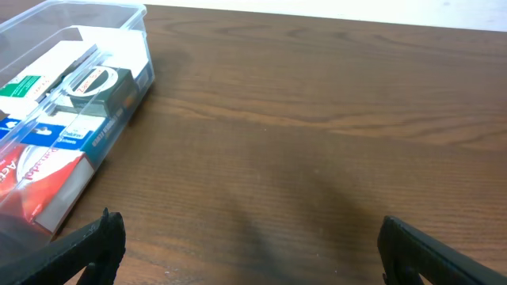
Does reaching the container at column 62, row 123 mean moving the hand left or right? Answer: Relative to the end effector, the container falls on the left.
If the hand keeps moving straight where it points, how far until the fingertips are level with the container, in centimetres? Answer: Along the gripper's pointing direction, the container lies ahead of the fingertips by 18.0 cm.
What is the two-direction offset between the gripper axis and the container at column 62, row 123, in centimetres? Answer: Aligning the claw with the container at column 62, row 123 in the gripper's frame takes 20.1 cm left and 2.3 cm down.
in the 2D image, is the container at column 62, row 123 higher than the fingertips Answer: Yes.
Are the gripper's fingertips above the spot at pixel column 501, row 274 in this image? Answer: Yes.
